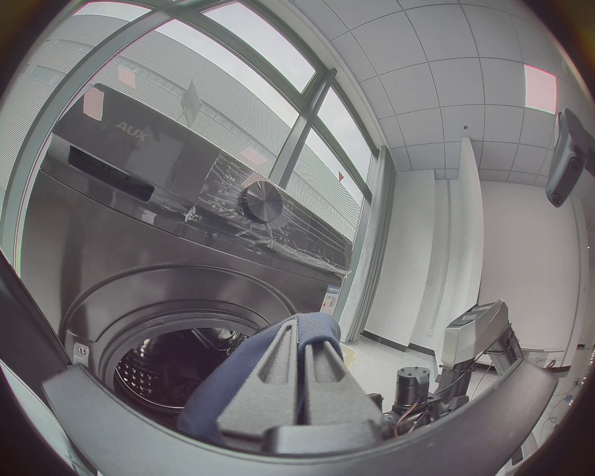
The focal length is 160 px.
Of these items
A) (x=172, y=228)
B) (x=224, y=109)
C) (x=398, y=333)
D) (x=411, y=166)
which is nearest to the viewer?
(x=172, y=228)

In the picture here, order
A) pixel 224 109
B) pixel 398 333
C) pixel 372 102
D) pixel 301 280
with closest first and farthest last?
pixel 301 280, pixel 224 109, pixel 372 102, pixel 398 333

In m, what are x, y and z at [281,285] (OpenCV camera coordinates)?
(-0.026, 0.078, 0.263)

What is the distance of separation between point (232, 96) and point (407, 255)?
8.954 ft

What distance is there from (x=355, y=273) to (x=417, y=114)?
7.196ft

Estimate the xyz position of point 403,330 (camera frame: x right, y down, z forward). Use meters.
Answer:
(1.489, 1.298, 1.815)

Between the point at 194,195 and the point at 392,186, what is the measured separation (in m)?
2.94

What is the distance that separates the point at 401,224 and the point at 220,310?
2727mm

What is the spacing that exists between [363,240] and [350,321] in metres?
1.02

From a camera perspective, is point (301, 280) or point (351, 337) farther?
point (351, 337)

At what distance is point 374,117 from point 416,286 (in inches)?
94.89

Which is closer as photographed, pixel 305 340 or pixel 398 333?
pixel 305 340

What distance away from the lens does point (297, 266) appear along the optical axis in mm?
278

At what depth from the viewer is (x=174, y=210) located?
0.15m

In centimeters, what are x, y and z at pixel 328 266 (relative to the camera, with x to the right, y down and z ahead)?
(6.7, 5.8, 33.3)

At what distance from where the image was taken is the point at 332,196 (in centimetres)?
168.4

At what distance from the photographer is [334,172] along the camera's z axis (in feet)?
5.41

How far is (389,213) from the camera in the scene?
91.70 inches

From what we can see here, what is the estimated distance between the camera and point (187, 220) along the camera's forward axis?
0.16 m

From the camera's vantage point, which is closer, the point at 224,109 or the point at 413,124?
the point at 224,109

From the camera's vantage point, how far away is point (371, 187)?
218.8 cm

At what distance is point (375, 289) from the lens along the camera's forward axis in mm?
2185

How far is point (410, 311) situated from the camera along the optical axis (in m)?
1.84
